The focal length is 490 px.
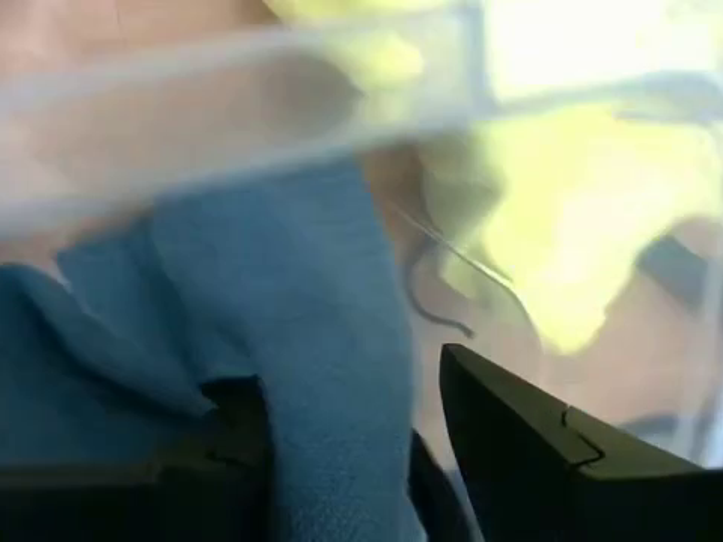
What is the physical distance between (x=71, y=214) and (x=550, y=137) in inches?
7.43

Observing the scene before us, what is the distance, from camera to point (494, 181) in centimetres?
19.0

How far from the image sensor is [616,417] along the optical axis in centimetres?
33.9

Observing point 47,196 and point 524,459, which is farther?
point 47,196

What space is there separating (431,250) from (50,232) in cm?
16.7

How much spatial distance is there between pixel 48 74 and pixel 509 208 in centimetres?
17.8

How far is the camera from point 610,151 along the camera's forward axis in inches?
7.74

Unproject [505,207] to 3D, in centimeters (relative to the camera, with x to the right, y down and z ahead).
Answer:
(5.5, -2.5, 19.2)

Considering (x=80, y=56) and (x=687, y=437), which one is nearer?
(x=80, y=56)

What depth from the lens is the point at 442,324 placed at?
0.26 m

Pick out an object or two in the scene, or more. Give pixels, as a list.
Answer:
- teal cloth (277, 315)

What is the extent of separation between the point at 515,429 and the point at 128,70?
0.18 metres

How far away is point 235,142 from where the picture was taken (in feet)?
0.61

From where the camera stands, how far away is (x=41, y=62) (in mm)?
166

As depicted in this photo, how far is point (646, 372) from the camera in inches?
12.97

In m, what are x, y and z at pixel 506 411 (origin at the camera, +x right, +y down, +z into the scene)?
(0.022, 0.021, 0.075)

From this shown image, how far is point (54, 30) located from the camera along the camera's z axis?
163mm

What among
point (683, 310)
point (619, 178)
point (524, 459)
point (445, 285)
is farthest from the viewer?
point (683, 310)
